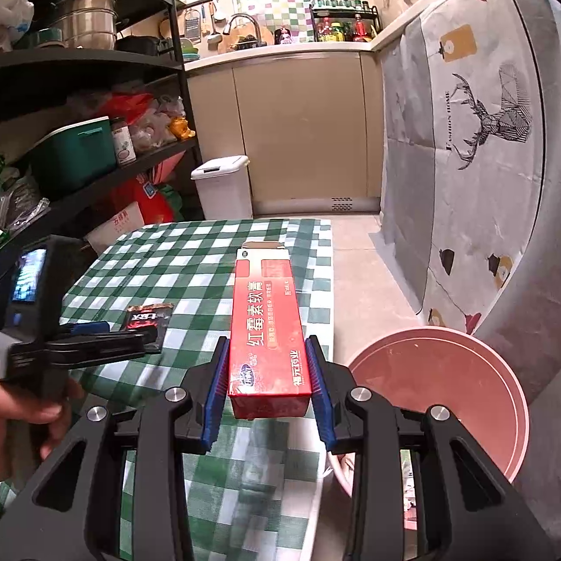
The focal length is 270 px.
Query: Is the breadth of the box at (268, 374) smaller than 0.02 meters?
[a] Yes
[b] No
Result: [b]
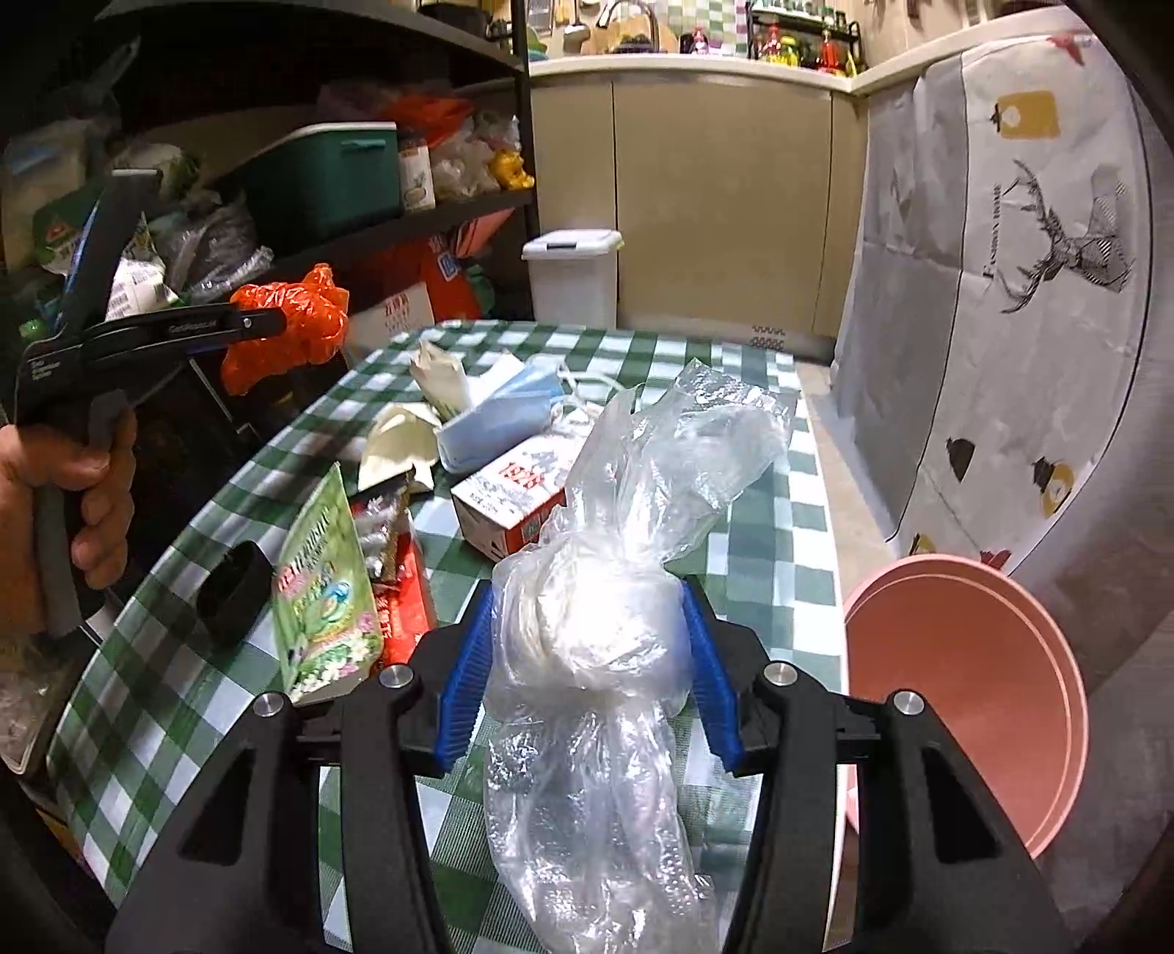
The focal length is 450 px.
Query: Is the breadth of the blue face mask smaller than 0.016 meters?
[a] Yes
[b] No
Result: [b]
